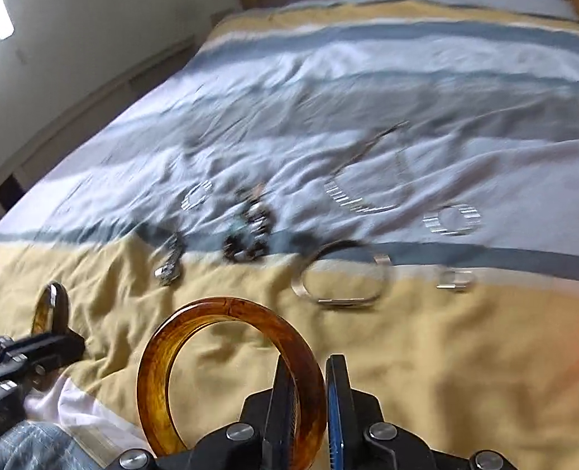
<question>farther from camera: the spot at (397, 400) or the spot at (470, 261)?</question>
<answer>spot at (470, 261)</answer>
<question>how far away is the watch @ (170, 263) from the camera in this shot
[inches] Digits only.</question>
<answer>12.7</answer>
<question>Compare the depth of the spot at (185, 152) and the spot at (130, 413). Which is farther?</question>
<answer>spot at (185, 152)</answer>
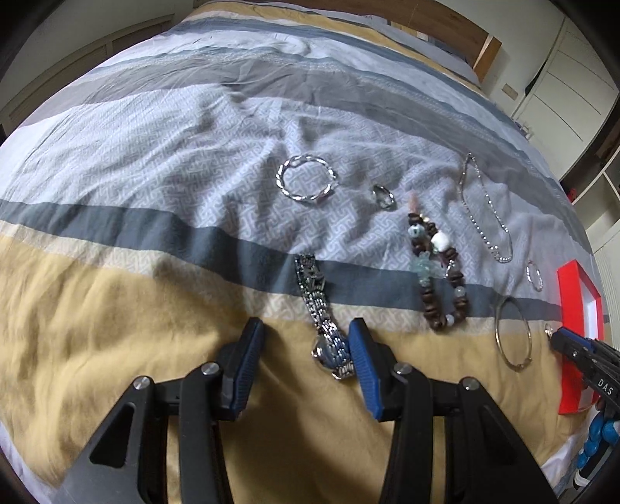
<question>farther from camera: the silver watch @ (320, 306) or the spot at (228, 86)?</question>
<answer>spot at (228, 86)</answer>
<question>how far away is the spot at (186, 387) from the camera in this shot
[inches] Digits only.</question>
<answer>2.5</answer>
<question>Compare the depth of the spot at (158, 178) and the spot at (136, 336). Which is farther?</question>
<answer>spot at (158, 178)</answer>
